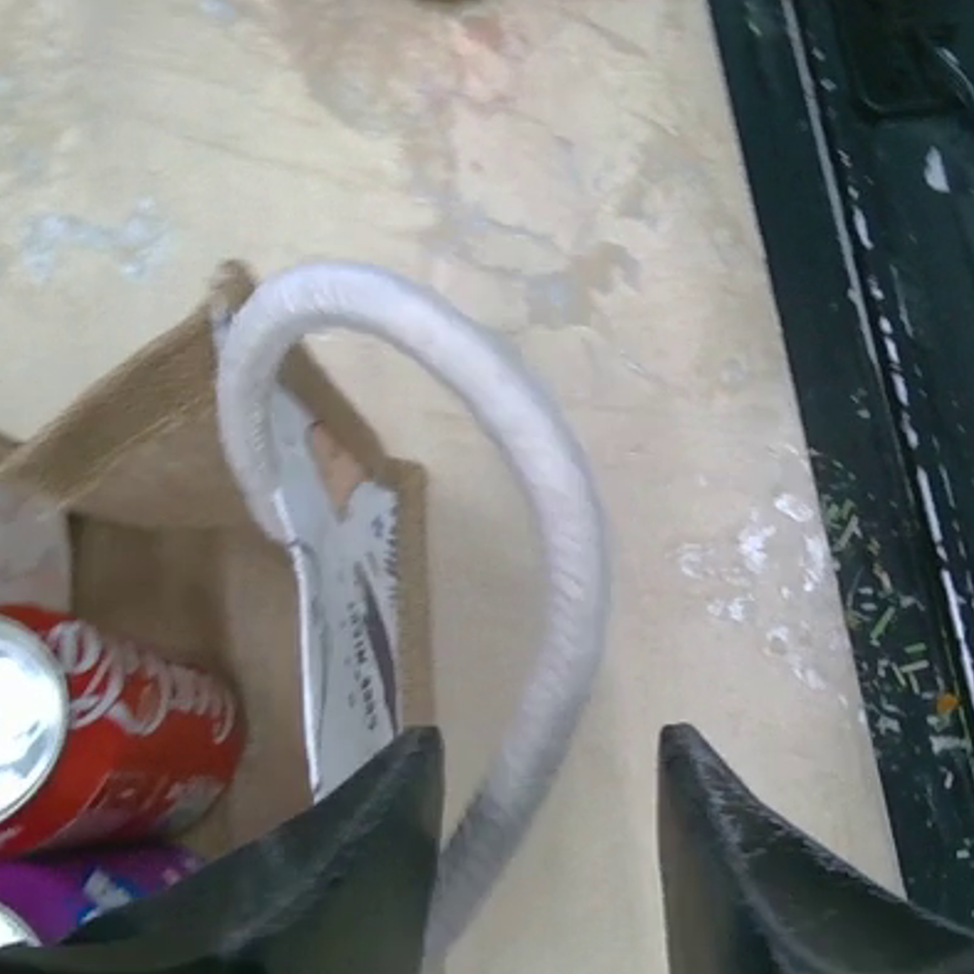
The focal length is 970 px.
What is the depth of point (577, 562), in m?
0.13
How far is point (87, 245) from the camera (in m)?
0.38
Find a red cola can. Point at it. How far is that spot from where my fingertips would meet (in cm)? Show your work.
Where the fingertips would meet: pixel (549, 751), depth ~ 14.8 cm
Red cola can: pixel (6, 730), depth ~ 22.7 cm
Forward = object depth - fingertip depth = 22.7 - 14.8 = 7.9 cm
Right of the fingertips ~ -13.4 cm
Down from the fingertips ~ 0.9 cm
Distance = sqrt(forward**2 + right**2 + down**2) = sqrt(7.9**2 + (-13.4)**2 + 0.9**2) = 15.6 cm
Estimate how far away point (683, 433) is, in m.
0.37
